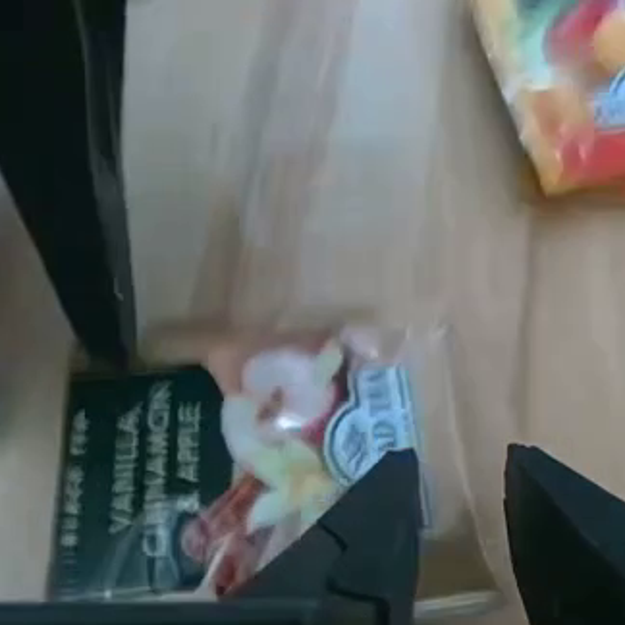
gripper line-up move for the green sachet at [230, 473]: 4.1 cm to the left, then 0.3 cm down
